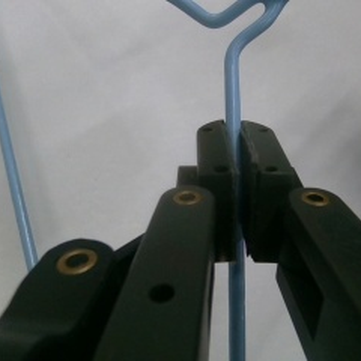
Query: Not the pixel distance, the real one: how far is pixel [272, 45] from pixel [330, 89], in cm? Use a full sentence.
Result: The distance of pixel [272, 45] from pixel [330, 89] is about 5.9 centimetres.
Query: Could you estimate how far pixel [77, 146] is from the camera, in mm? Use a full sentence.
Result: Pixel [77, 146] sits 170 millimetres from the camera.
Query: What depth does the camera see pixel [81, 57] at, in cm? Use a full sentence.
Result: From the lens, pixel [81, 57] is about 19.3 centimetres away.
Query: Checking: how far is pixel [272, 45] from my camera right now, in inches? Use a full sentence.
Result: From where the picture was taken, pixel [272, 45] is about 10.0 inches away.
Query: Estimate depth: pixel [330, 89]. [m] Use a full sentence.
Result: Pixel [330, 89] appears at a camera distance of 0.256 metres.
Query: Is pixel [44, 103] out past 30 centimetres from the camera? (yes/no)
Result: No.
